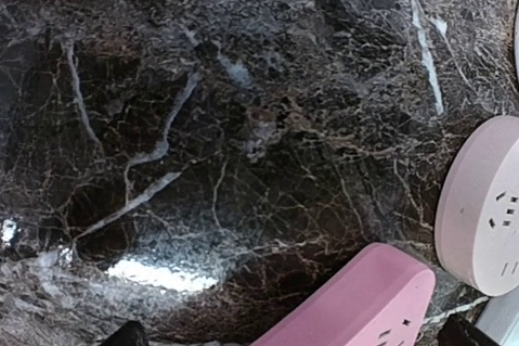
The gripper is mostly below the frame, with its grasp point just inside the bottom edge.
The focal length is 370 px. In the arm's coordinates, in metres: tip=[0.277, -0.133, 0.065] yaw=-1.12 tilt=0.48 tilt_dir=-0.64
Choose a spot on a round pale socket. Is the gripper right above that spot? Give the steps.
Round pale socket: pixel (507, 204)
Where the gripper would land: (236, 259)
Offset right in the image ~ 0.126 m
Offset up in the image ~ 0.009 m
Image right, in the arm's axes = (cos(yaw), sin(yaw)) = (cos(-1.12), sin(-1.12)) = (0.436, -0.900)
Image up, in the arm's axes = (-sin(yaw), cos(yaw)) = (0.900, 0.436)
Move = offset right * image right + offset up * image up = 0.126 * (0.436, -0.900) + 0.009 * (0.900, 0.436) = (0.063, -0.109) m
Target = tip + move = (0.277, -0.133) + (0.063, -0.109) = (0.340, -0.242) m
Length of the move = sqrt(0.063**2 + (-0.109)**2) = 0.126 m
Lined up (within 0.02 m)? 0.126 >= 0.02, so no
